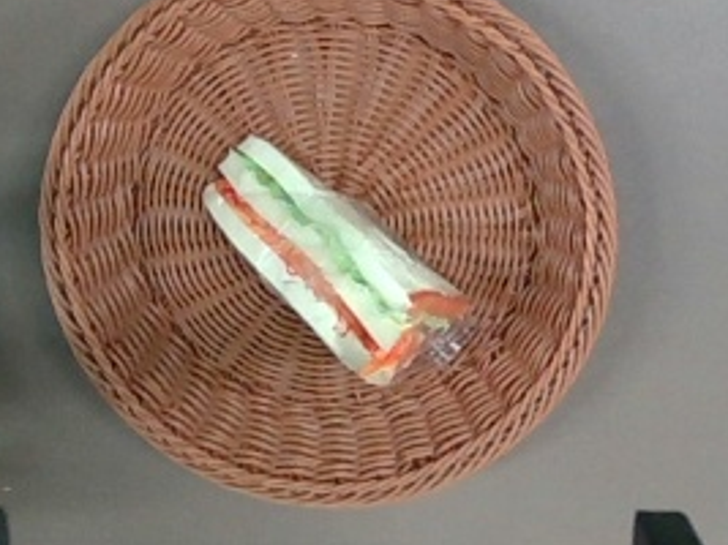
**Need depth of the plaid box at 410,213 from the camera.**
I don't see any plaid box in this image.

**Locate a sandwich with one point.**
339,262

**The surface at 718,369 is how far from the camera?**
The depth is 60.0 centimetres.

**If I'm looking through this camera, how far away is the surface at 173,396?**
Its depth is about 58.8 centimetres.

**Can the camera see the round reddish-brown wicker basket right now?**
Yes

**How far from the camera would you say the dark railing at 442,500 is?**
I can't spot any dark railing.

